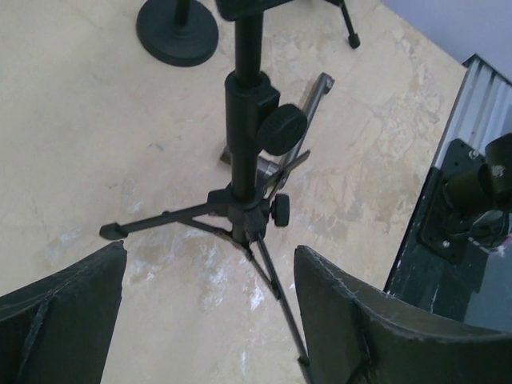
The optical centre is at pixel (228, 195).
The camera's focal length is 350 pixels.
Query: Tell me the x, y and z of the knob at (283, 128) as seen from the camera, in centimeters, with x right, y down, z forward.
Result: 2.1, -2.6, 13.3
